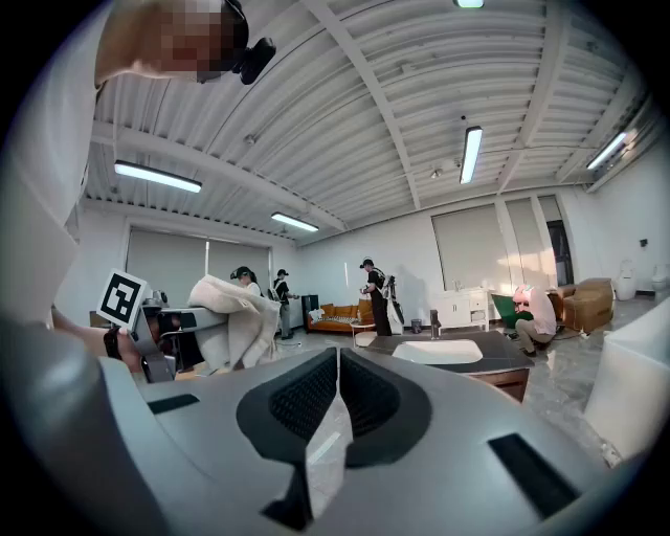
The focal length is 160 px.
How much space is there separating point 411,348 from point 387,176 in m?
2.655

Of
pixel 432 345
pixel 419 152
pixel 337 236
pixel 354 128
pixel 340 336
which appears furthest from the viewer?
pixel 337 236

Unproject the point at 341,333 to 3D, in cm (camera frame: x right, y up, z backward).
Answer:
(10.3, -169.9, -386.9)

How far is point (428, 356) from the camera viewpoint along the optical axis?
2.610 feet

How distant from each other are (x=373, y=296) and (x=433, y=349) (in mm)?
1902

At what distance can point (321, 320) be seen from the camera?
4.052 metres

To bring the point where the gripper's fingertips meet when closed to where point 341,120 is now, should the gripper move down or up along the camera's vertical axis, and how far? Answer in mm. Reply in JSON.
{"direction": "up", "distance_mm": 1707}

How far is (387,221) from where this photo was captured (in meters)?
3.830

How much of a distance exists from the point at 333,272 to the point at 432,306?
2.778 m

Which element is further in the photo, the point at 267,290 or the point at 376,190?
the point at 267,290

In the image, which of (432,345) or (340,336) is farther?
(340,336)

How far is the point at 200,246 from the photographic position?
3.012 metres

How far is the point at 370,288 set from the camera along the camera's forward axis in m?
2.665

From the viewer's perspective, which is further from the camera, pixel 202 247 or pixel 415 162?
pixel 202 247

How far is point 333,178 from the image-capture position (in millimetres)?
2434

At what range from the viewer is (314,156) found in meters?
1.908

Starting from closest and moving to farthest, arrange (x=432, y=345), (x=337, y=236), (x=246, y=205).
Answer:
(x=432, y=345) → (x=246, y=205) → (x=337, y=236)

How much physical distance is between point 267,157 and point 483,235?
4385 millimetres

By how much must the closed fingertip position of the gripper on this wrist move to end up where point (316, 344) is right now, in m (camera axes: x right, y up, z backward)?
(-0.448, -1.622, -3.076)

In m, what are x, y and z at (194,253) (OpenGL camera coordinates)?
(-3.310, 0.312, -2.888)

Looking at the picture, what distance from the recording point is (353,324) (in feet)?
10.836

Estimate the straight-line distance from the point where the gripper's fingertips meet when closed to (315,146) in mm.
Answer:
2315

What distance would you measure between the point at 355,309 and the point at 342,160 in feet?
10.897

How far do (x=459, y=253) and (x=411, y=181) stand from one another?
197.5cm

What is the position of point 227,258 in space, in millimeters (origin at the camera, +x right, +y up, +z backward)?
(-2811, 238, -3548)

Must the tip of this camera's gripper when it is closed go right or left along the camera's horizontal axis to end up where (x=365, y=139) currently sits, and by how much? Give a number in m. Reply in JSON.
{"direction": "right", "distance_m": 0.369}

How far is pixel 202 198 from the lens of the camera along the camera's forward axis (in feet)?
7.308
